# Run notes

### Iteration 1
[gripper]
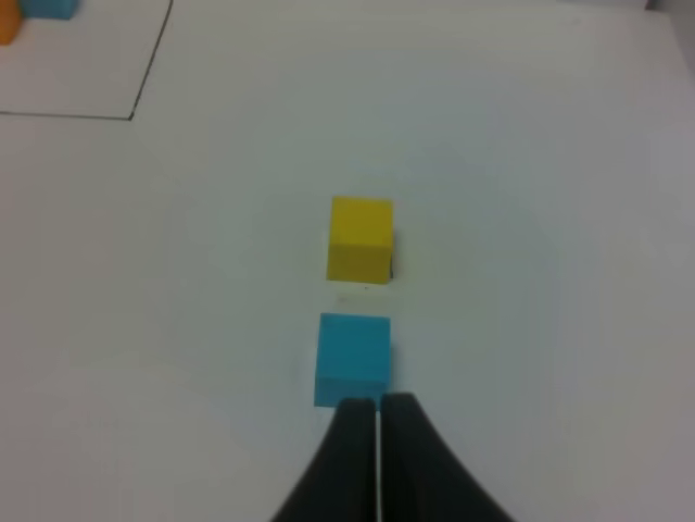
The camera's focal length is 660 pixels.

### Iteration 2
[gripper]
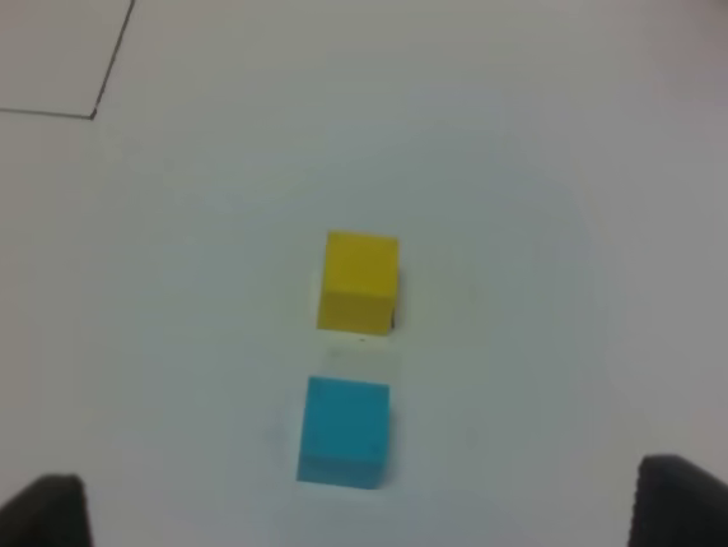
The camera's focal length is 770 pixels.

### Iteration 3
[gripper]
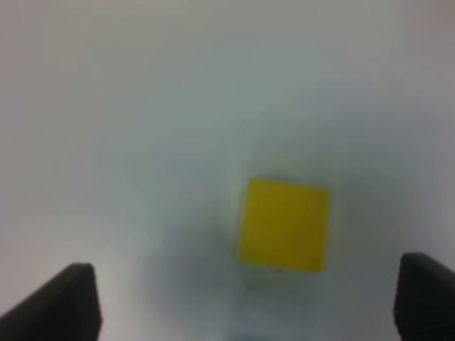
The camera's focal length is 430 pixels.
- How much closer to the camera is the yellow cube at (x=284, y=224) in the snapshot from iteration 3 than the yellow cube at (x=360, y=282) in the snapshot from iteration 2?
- 202 millimetres.
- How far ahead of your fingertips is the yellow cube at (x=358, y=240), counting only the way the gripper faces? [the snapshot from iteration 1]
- About 277 millimetres.
